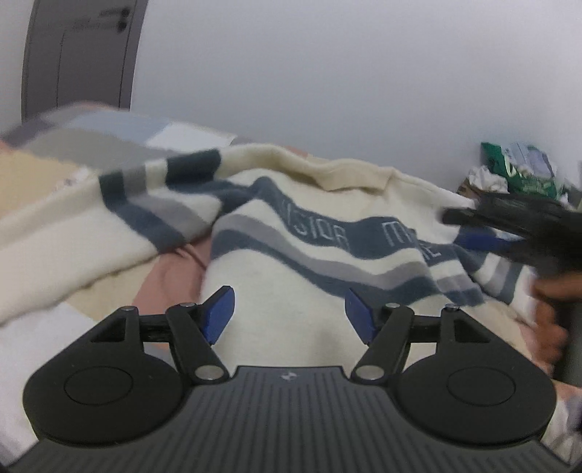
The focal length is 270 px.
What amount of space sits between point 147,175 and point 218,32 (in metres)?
1.003

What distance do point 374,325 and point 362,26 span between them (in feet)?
3.911

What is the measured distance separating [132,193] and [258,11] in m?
1.031

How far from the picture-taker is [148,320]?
89 mm

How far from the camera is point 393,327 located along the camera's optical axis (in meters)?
0.085

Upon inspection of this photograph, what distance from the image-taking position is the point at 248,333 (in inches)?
8.16

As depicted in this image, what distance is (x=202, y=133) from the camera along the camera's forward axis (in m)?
0.611

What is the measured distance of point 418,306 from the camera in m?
0.291

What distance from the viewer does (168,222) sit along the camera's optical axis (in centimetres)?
30.3

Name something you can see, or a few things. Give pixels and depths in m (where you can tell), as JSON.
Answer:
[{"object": "sweater", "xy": [276, 262], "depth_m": 0.269}, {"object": "wall", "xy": [327, 73], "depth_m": 0.994}, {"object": "green packet", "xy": [524, 167]}, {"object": "bed", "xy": [47, 171]}]

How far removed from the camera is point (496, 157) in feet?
3.319

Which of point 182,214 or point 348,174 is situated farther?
point 348,174

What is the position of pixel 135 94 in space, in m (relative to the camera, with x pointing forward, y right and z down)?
(1.104, -0.850, -0.756)

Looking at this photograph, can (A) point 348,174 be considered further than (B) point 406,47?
No

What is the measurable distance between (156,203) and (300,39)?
3.271 ft

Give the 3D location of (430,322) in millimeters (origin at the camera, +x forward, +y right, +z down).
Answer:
(91, 52, 33)

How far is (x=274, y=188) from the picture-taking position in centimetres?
36.9

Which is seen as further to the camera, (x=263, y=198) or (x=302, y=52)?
(x=302, y=52)
